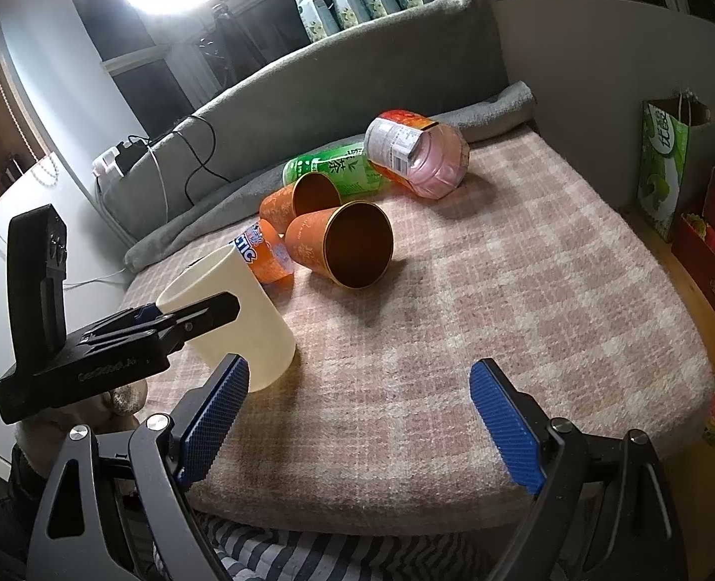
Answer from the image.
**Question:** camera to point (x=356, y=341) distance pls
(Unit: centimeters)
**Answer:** 22.8

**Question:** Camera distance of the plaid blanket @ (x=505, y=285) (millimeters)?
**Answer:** 203

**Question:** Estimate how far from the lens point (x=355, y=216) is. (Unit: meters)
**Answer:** 0.254

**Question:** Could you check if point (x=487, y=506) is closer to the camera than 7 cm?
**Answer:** no

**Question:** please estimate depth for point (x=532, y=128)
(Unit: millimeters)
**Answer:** 323

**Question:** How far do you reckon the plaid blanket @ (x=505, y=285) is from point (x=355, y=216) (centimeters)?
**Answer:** 13.3

